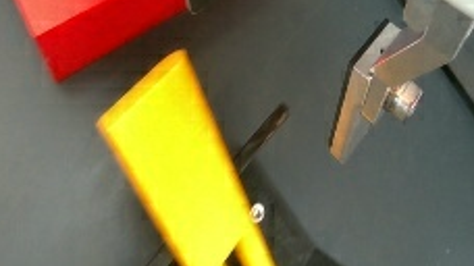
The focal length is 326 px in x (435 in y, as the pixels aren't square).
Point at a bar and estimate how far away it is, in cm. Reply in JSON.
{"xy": [200, 208], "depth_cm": 14.5}
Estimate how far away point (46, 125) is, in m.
0.204
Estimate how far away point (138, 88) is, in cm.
12.9
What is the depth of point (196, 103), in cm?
13.7
